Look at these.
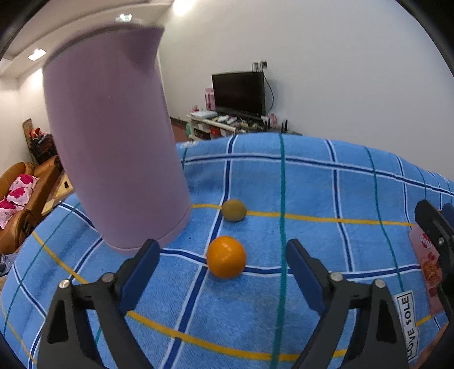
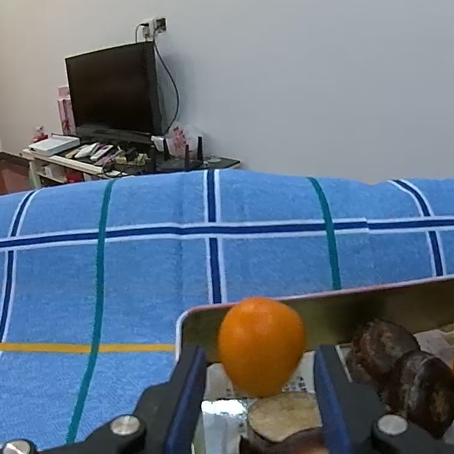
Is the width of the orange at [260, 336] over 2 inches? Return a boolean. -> false
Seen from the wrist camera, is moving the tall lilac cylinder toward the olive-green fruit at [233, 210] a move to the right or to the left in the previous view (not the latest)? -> right
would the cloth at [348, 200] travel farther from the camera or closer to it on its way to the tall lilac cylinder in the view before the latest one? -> closer
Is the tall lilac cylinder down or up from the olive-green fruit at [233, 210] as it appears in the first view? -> up
